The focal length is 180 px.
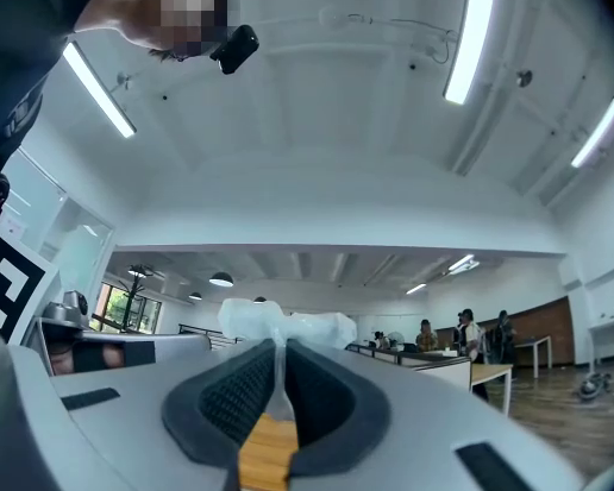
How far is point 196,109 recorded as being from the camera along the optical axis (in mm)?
1799

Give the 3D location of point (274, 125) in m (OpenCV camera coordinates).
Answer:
(-0.398, -1.640, 2.168)

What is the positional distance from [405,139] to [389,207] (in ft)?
3.669

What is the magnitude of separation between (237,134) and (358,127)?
65.94 inches

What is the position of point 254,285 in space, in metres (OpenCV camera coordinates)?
(-2.227, 1.724, 7.243)

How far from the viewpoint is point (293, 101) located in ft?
6.210

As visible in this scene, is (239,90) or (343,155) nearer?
(239,90)

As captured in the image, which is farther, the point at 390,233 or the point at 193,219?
the point at 193,219

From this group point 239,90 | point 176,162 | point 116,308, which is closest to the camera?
point 239,90

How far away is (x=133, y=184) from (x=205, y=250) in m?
2.133

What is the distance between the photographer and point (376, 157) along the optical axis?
8.028 ft

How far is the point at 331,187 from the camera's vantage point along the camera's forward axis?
2197mm

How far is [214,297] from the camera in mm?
6890

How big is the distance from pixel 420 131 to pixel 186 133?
329.7 centimetres

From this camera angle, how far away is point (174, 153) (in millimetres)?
2291

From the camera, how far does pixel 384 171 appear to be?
230.9 centimetres

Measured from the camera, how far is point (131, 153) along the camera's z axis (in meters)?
2.046

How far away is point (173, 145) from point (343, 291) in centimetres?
702.3

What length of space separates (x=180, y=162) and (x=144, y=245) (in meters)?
1.542

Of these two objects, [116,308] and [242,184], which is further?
[116,308]

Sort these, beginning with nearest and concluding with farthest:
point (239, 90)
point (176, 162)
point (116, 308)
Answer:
1. point (239, 90)
2. point (176, 162)
3. point (116, 308)

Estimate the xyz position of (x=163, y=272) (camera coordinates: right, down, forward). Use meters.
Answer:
(-4.594, 0.854, 4.635)

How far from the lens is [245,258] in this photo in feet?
18.410
